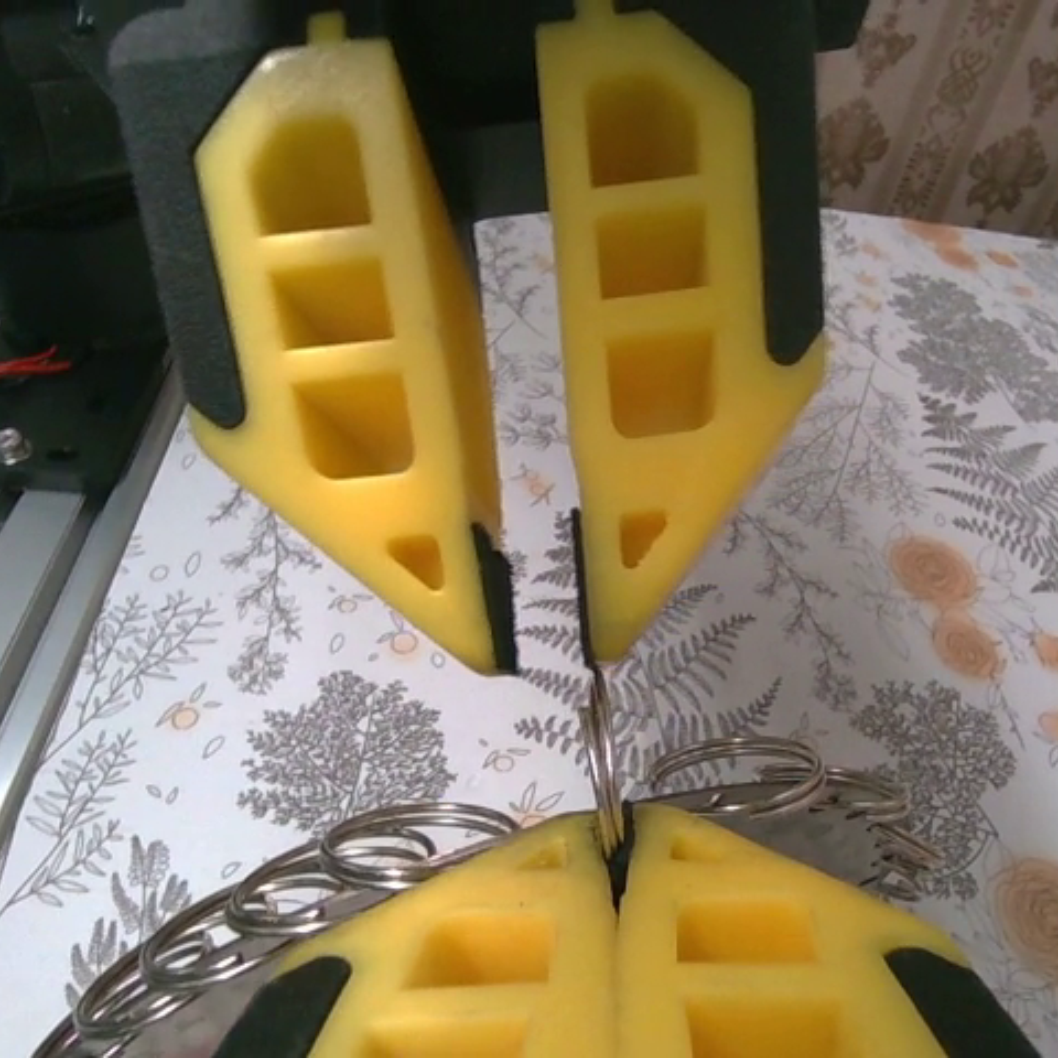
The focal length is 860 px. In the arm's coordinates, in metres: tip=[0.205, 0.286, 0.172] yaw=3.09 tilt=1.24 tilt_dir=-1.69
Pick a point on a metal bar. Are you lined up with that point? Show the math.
Metal bar: pixel (3, 787)
Spot straight below the gripper: below the picture
Error right in the picture: about -0.144 m
Error up in the picture: about 0.083 m
Picture right, in the arm's axes = (cos(yaw), sin(yaw)) = (cos(3.09), sin(3.09)) = (-0.999, 0.052)
Picture up, in the arm's axes = (-sin(yaw), cos(yaw)) = (-0.052, -0.999)
Move = error right * picture right + error up * picture up = -0.144 * (-0.999, 0.052) + 0.083 * (-0.052, -0.999) = (0.140, -0.090) m
Goal = tip + move = (0.205, 0.286) + (0.140, -0.090) = (0.345, 0.196) m
Length of the move = sqrt(0.140^2 + (-0.090)^2) = 0.166 m
Lined up (within 0.02 m)? 0.166 >= 0.02, so no
